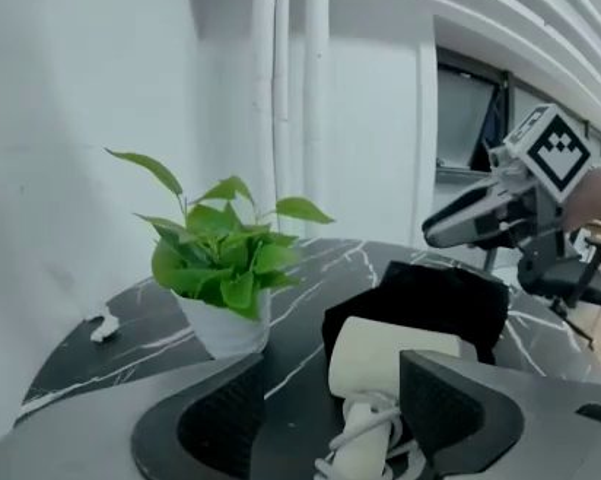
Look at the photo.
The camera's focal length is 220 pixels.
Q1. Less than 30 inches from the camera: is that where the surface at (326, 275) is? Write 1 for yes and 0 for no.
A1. 1

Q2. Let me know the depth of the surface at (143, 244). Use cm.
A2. Roughly 51.4 centimeters

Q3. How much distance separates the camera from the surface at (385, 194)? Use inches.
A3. Roughly 40.0 inches

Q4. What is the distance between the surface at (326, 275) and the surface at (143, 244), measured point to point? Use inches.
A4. Roughly 18.2 inches

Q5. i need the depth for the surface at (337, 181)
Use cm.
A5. Roughly 95.4 centimeters

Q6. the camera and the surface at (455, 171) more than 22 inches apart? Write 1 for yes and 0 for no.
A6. 1

